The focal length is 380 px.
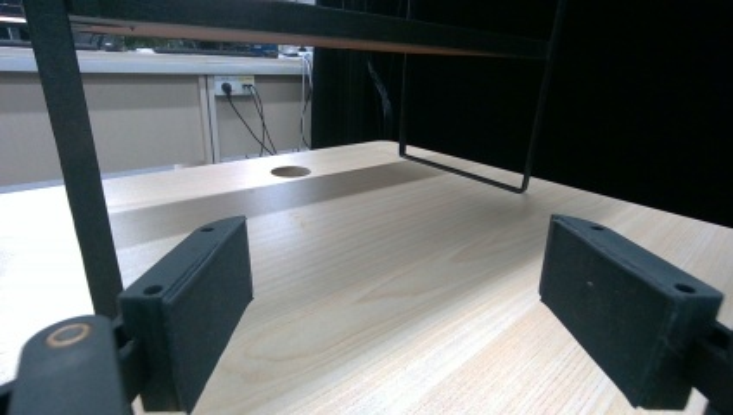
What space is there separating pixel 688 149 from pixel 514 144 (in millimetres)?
377

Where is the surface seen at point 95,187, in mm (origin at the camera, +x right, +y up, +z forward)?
(-112, 8, 154)

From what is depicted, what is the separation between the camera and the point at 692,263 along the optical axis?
0.994ft

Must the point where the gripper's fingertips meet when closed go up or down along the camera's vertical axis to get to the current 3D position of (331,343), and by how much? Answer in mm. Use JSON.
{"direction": "down", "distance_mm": 65}

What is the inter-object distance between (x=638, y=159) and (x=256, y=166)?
78.2 centimetres

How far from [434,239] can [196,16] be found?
0.790ft

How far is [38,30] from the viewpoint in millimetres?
131

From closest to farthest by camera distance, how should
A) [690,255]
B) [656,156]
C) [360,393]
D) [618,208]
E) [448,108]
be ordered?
[360,393]
[690,255]
[618,208]
[656,156]
[448,108]

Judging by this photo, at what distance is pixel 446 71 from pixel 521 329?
3.502 feet

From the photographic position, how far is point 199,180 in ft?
1.473

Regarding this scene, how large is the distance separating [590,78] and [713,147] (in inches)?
10.61

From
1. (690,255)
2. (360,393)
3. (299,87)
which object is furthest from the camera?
(299,87)

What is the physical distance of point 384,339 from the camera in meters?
0.205

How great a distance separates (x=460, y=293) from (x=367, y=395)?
10.8cm

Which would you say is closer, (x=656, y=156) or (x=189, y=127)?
(x=656, y=156)

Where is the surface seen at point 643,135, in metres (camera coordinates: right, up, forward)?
(0.582, 0.152, 0.780)

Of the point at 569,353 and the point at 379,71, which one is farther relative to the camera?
the point at 379,71

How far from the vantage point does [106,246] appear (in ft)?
0.530

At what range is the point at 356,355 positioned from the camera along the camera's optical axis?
0.192 metres

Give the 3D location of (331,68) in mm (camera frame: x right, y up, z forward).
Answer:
(-152, 609, 1633)

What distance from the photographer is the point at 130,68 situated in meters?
1.227

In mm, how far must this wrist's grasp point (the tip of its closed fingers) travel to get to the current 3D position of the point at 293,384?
105

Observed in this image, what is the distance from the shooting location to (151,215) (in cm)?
35.1

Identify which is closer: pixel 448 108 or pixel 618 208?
pixel 618 208

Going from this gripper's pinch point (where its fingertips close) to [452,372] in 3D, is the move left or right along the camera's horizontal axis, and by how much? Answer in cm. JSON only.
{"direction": "right", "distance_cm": 3.3}

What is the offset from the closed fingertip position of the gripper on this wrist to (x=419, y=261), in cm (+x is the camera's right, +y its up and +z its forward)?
(3.1, -3.4, 17.7)

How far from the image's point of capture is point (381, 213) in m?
0.381
